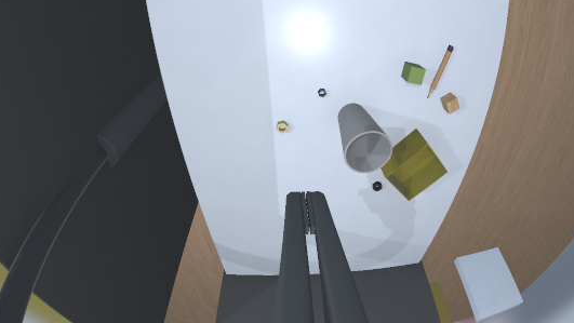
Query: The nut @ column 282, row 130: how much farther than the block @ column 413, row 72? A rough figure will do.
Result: approximately 9 cm
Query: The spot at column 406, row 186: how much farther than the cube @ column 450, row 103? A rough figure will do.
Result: approximately 13 cm
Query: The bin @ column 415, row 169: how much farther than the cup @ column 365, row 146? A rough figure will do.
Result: approximately 10 cm
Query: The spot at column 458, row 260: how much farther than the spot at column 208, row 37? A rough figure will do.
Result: approximately 170 cm
